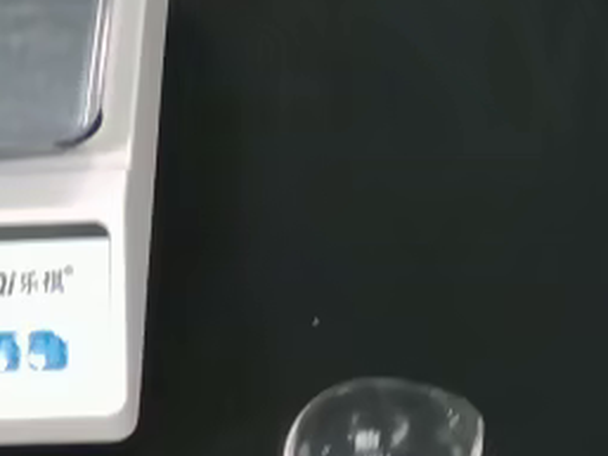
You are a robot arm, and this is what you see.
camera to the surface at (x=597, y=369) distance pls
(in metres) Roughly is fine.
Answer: 0.51
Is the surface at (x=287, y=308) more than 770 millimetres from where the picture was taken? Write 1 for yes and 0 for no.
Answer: 0
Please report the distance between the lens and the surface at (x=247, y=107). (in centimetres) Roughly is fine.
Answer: 59
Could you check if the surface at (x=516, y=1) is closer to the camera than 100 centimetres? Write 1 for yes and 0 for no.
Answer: 1
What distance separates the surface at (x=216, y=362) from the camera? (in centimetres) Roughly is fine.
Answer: 51
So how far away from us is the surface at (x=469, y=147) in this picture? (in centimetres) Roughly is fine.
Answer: 57
